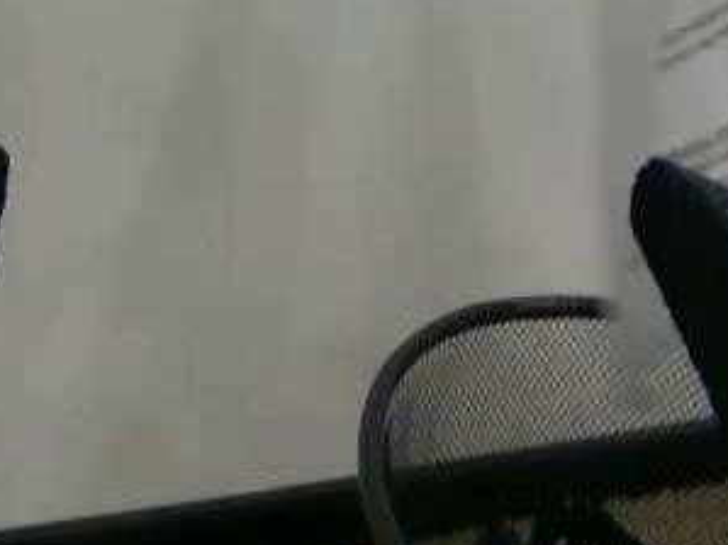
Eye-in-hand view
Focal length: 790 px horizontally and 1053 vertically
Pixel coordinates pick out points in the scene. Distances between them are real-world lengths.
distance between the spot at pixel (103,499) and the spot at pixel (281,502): 0.138 m
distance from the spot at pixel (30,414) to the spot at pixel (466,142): 0.351 m
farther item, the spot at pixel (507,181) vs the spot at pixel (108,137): the spot at pixel (507,181)
